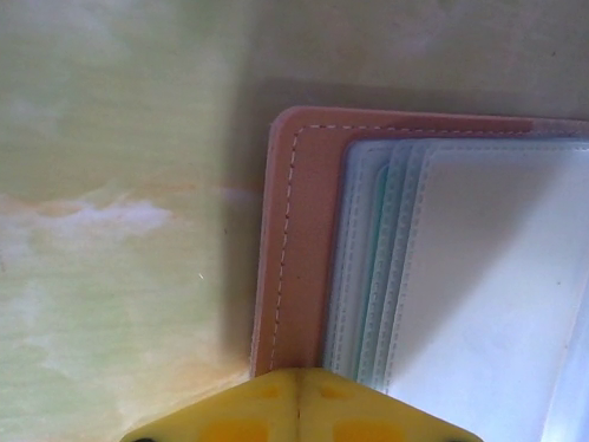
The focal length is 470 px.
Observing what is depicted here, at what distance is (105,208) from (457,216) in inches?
2.46

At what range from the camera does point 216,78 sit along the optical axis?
2.84 inches

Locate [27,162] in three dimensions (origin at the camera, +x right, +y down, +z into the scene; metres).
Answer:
(-0.037, -0.008, 0.065)

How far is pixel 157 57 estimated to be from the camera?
0.068 meters

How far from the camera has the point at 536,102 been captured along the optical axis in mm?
103

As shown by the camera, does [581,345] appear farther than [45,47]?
Yes

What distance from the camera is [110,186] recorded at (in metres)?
0.070

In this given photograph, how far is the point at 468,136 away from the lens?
0.092m

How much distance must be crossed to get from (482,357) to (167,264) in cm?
7.3

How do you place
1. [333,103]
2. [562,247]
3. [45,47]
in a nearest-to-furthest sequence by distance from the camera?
[45,47] < [333,103] < [562,247]

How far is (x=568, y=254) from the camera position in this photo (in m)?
0.107

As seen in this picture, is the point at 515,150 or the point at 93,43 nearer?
the point at 93,43

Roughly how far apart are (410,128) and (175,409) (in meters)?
0.069

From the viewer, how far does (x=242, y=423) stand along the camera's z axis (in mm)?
71

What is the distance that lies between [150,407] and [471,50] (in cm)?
9.2

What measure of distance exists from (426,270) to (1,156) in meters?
0.073

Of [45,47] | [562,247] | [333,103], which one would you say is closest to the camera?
[45,47]

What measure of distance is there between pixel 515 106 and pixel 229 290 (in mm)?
73

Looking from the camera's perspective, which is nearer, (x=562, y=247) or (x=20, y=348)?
(x=20, y=348)

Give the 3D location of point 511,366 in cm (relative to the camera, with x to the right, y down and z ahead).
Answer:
(5.2, 3.5, 11.1)

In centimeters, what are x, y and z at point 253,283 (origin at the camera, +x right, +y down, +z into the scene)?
(-0.8, 1.2, 8.7)

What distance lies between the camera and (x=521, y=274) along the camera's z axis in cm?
10.1

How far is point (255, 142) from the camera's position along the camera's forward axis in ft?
0.256
